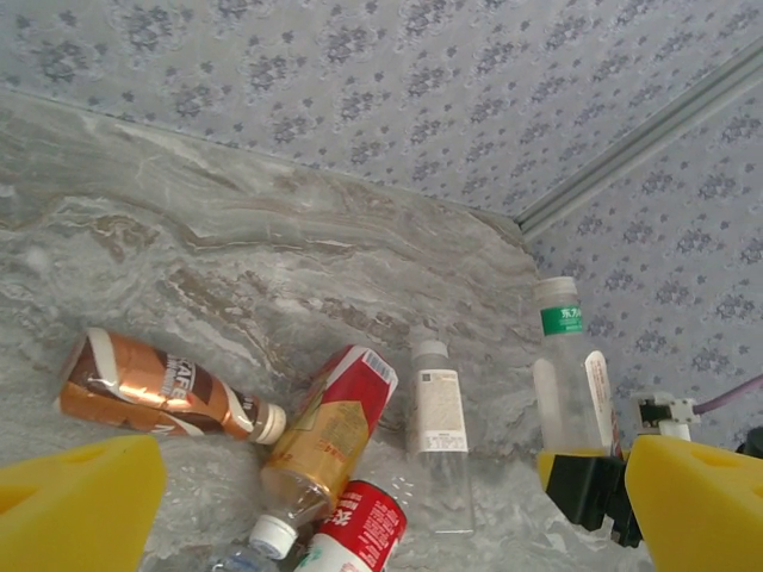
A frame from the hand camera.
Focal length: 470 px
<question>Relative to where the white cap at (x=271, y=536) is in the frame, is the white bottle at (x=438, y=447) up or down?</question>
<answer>up</answer>
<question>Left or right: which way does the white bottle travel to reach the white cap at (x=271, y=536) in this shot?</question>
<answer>left</answer>
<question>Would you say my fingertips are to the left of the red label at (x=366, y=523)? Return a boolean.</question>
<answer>False</answer>
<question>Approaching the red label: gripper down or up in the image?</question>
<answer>down</answer>
